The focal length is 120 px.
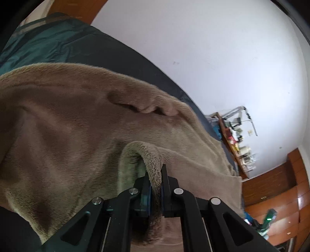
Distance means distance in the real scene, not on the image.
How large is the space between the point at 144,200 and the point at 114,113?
10.2 centimetres

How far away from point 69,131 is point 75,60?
13.0 cm

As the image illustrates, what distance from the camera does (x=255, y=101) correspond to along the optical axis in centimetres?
131.0

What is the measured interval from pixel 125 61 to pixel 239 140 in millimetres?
2268

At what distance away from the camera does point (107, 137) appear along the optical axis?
0.118 metres

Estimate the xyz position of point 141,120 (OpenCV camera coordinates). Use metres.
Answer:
(-0.021, -0.020, 0.162)

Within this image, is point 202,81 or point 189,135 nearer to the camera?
point 189,135

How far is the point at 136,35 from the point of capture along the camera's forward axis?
3.384 feet

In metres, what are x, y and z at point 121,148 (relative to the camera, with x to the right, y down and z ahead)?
(-0.038, 0.014, 0.124)

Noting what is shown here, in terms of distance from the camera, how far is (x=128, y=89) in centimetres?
12.8

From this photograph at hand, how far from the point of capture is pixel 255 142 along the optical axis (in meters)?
1.877

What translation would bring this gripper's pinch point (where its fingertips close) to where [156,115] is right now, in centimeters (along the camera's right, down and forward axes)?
(-0.1, -6.6, 5.7)

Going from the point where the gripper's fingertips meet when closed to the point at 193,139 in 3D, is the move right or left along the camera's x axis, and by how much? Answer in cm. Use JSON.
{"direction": "right", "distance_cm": 7.8}

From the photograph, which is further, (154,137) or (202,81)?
(202,81)

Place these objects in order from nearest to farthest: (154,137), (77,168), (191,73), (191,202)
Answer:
(191,202)
(77,168)
(154,137)
(191,73)

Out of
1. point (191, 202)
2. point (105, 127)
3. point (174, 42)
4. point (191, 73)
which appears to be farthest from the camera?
point (191, 73)

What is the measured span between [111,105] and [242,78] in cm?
173.7

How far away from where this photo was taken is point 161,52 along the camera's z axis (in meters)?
1.178

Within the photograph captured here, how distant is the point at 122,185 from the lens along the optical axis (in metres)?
0.107

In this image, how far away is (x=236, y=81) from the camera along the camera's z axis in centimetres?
121.7

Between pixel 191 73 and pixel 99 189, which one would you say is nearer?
pixel 99 189

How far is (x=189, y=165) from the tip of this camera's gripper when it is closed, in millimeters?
71

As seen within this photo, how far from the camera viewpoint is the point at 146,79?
24.6 cm

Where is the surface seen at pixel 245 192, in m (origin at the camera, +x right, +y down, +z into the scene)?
(3.059, 1.971, 2.931)

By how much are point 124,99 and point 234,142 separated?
1820 millimetres

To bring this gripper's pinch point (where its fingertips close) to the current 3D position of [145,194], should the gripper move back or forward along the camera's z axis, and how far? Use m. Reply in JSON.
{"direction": "back", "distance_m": 0.056}

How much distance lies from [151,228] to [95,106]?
13.2 centimetres
